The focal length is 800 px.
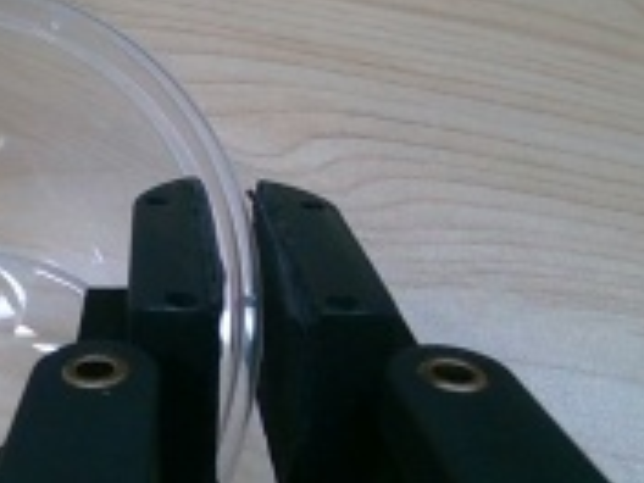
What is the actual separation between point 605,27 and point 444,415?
0.567 ft

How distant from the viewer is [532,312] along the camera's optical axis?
176 millimetres

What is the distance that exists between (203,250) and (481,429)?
0.036 meters

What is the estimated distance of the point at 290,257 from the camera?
9.0 cm

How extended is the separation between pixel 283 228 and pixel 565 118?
124mm

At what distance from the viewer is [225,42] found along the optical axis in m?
0.205

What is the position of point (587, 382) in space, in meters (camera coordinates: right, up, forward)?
(0.051, -0.028, 0.170)

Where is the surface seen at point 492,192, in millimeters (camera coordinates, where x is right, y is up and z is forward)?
(37, 11, 190)

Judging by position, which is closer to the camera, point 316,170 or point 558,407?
point 558,407

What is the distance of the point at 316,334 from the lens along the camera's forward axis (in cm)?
7.8

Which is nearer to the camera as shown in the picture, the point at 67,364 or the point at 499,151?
the point at 67,364

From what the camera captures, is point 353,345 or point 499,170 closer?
point 353,345

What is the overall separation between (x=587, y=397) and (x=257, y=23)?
11.7 centimetres

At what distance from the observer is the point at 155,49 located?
0.665 ft

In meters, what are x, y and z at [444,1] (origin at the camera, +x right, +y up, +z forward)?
(0.031, 0.063, 0.217)

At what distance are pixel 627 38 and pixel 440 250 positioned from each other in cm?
8.0

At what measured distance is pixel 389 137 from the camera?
19.5 centimetres

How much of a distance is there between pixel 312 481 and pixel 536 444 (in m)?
0.024

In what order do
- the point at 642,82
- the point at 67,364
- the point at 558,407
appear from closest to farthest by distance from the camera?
the point at 67,364 → the point at 558,407 → the point at 642,82

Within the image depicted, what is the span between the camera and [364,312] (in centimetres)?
8.0

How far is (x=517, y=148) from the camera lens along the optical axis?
0.196 m

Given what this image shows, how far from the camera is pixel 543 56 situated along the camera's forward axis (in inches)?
8.28

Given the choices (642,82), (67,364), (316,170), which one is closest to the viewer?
(67,364)
